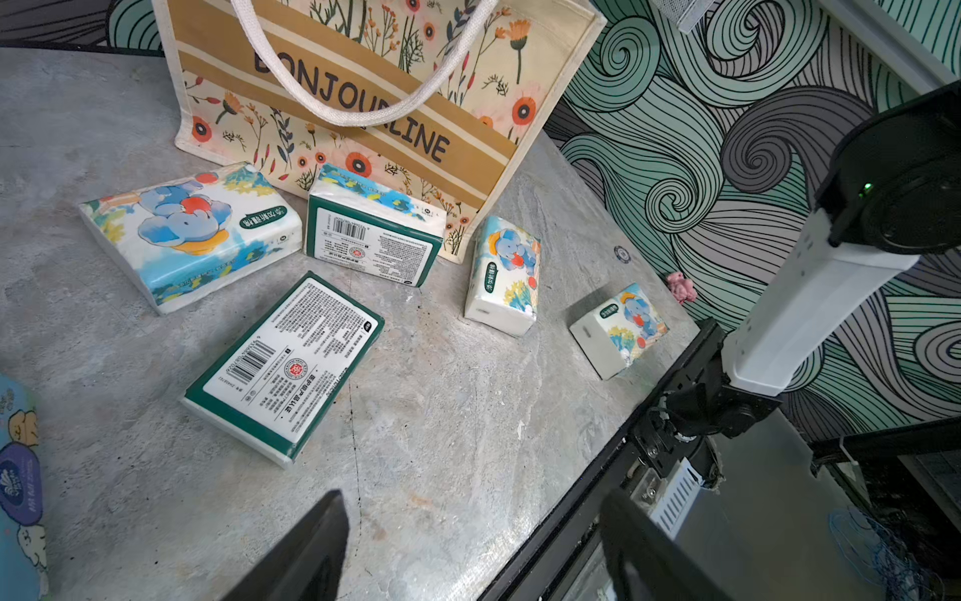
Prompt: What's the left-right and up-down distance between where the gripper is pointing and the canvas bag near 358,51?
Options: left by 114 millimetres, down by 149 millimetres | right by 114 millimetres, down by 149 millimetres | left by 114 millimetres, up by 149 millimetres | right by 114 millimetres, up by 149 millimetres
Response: left by 114 millimetres, up by 149 millimetres

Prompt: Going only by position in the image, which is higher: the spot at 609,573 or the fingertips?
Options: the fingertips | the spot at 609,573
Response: the fingertips

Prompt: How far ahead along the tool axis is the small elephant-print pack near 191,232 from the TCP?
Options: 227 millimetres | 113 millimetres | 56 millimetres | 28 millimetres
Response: 227 millimetres

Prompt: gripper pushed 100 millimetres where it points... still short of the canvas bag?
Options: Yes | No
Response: Yes

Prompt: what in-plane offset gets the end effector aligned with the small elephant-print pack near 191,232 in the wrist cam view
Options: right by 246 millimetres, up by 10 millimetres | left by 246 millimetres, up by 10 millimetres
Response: left by 246 millimetres, up by 10 millimetres

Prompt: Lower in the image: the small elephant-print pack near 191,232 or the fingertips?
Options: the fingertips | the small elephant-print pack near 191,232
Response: the fingertips

